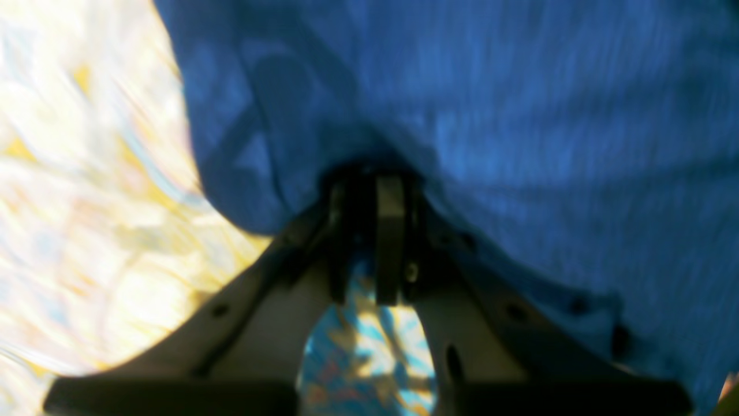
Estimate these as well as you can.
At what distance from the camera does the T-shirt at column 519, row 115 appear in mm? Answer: 120
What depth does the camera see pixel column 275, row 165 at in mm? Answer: 125
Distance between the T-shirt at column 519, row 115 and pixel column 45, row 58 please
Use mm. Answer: 188
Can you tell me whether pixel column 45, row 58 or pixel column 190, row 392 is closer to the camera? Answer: pixel column 190, row 392
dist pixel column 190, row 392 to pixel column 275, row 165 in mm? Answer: 96
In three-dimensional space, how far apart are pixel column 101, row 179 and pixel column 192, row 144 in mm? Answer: 44
